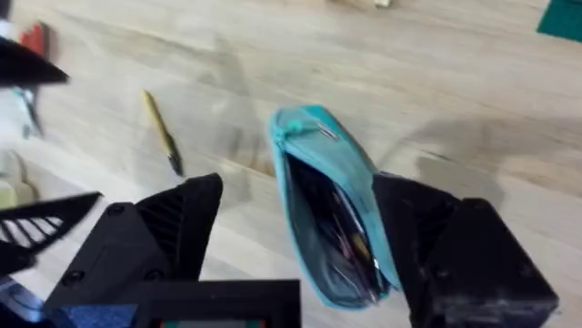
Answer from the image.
Input: Where along the depth axis is point (132, 13), counting from the camera?
Output: 526 millimetres
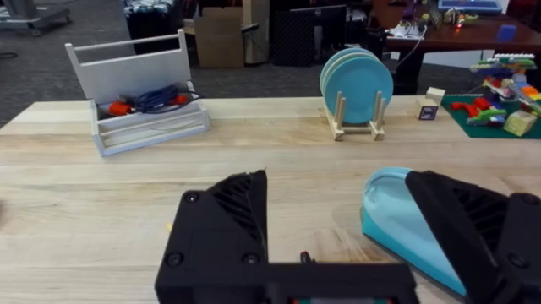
Input: Where along the depth axis is point (122, 255), counting from the camera?
Output: 347 millimetres
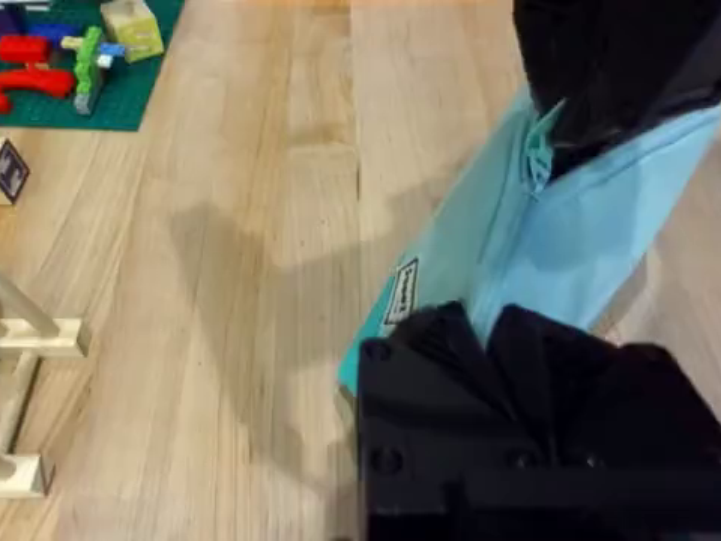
Input: Where along the depth axis is point (518, 199), counting from the camera?
Output: 219 millimetres
